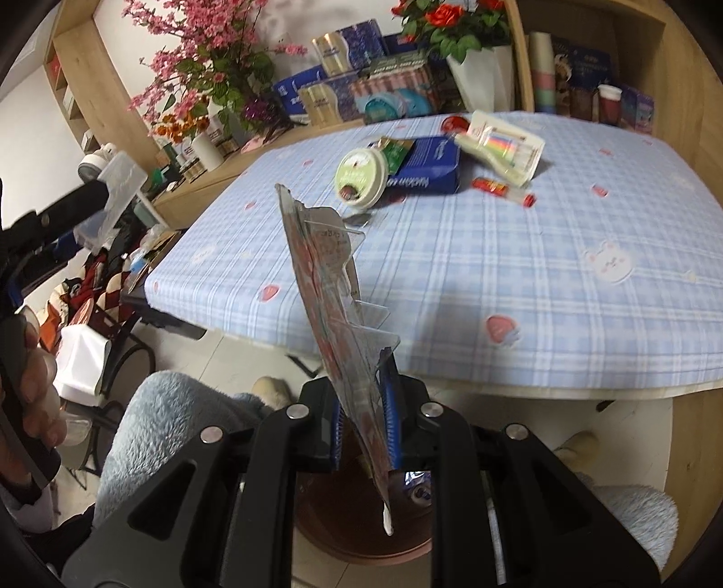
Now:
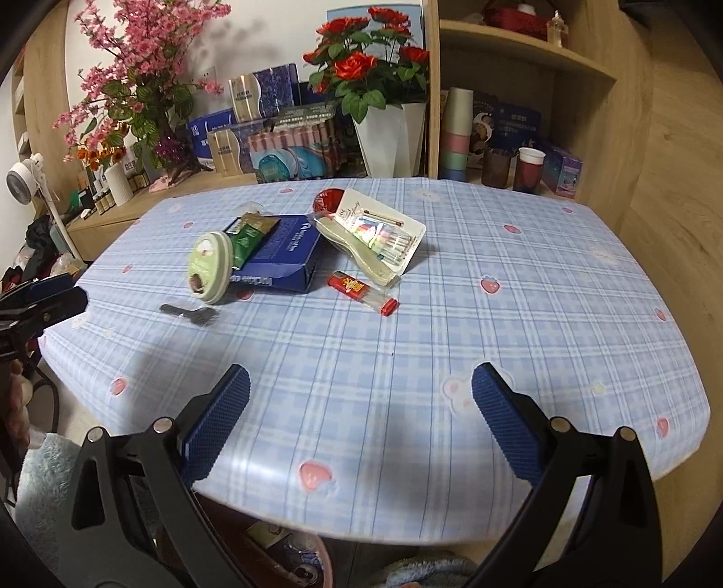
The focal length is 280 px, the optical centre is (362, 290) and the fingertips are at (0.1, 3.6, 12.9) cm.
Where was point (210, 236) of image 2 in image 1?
[361, 150]
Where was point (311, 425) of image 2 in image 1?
[489, 287]
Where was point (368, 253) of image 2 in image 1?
[503, 161]
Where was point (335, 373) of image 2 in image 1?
[500, 247]
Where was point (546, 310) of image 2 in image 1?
[645, 212]
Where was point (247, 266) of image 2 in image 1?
[402, 172]
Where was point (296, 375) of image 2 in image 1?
[466, 251]
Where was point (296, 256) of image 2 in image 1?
[446, 161]
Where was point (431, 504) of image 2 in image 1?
[594, 349]
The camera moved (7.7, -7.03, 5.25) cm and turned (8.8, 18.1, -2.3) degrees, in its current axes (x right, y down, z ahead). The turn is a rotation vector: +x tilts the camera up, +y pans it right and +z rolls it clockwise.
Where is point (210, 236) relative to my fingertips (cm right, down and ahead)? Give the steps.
Same point in image 1: (361, 150)
Lens distortion: too large to triangulate
Depth ≈ 29.5 cm
Right of the camera ≈ -18.1 cm
Down from the camera ≈ -6.4 cm
Offset = (right, down, depth) - fingertips = (-18.1, -6.4, 29.5) - (0.1, 3.6, 12.9) = (-18.2, -10.0, 16.6) cm
If I closed now, would that point be between the fingertips? no
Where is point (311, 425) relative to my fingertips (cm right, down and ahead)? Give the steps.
Same point in image 1: (489, 287)
Lens distortion: too large to triangulate
Depth ≈ 20.3 cm
Right of the camera ≈ -4.1 cm
Down from the camera ≈ 10.8 cm
Offset = (right, down, depth) - fingertips = (-4.1, 10.8, 20.3) - (0.1, 3.6, 12.9) = (-4.2, 7.2, 7.4) cm
If I closed now, would that point be between the fingertips? no
